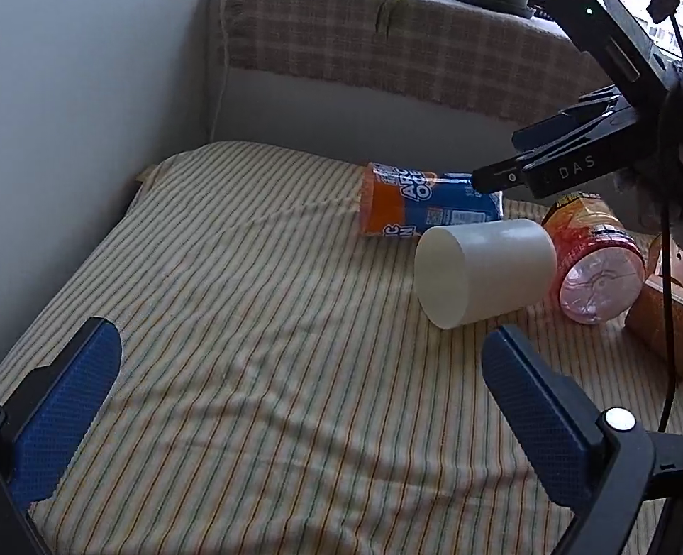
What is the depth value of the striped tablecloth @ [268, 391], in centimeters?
I'd say 26 cm.
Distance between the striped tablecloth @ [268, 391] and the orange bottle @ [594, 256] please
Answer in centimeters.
approx 26 cm
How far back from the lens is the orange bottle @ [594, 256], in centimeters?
30 cm from the camera.
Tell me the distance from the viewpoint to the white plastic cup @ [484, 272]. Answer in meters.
Approximately 0.28 m.
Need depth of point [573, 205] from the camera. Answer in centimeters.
Somewhere near 36 cm.
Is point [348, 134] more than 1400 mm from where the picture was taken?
No
